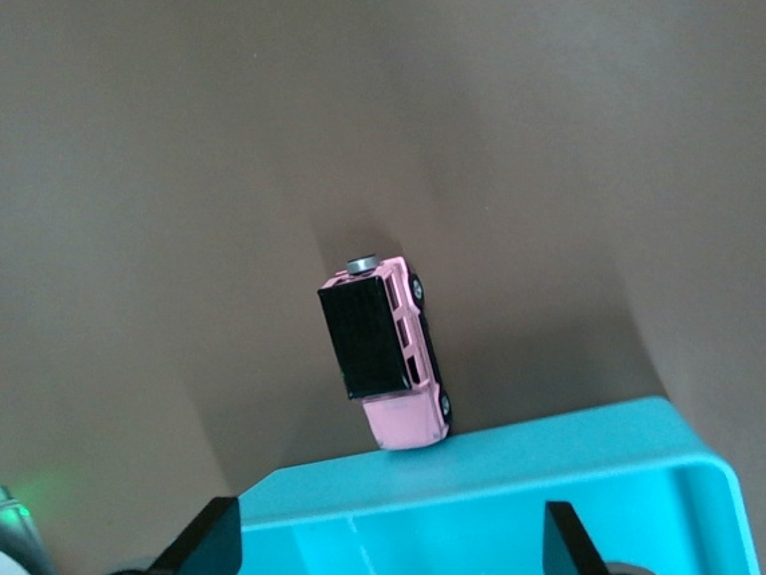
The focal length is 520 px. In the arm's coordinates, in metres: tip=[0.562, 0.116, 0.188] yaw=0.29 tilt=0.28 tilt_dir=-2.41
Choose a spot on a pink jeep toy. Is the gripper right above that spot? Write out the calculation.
Pink jeep toy: at (372, 301)
Going straight down, the gripper lands at: (482, 348)
Offset right in the image ≈ -0.058 m
Offset up in the image ≈ 0.038 m
Image right, in the arm's axes = (cos(yaw), sin(yaw)) = (cos(0.29), sin(0.29)) = (0.958, 0.286)
Image up, in the arm's axes = (-sin(yaw), cos(yaw)) = (-0.286, 0.958)
Move = offset right × image right + offset up × image up = -0.058 × (0.958, 0.286) + 0.038 × (-0.286, 0.958) = (-0.066, 0.020) m
New position = tip + move = (0.562, 0.116) + (-0.066, 0.020) = (0.496, 0.136) m
Length of the move = √((-0.066)² + 0.020²) = 0.069 m
Lined up (within 0.02 m)? 0.069 ≥ 0.02, so no
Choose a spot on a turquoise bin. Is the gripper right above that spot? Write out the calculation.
Turquoise bin: at (411, 544)
Going straight down, the gripper lands at: (482, 348)
Offset right in the image ≈ -0.051 m
Offset up in the image ≈ -0.156 m
Image right, in the arm's axes = (cos(yaw), sin(yaw)) = (cos(0.29), sin(0.29)) = (0.958, 0.286)
Image up, in the arm's axes = (-sin(yaw), cos(yaw)) = (-0.286, 0.958)
Move = offset right × image right + offset up × image up = -0.051 × (0.958, 0.286) + (-0.156) × (-0.286, 0.958) = (-0.004, -0.164) m
New position = tip + move = (0.562, 0.116) + (-0.004, -0.164) = (0.558, -0.048) m
Length of the move = √((-0.004)² + (-0.164)²) = 0.164 m
Lined up (within 0.02 m)? 0.164 ≥ 0.02, so no
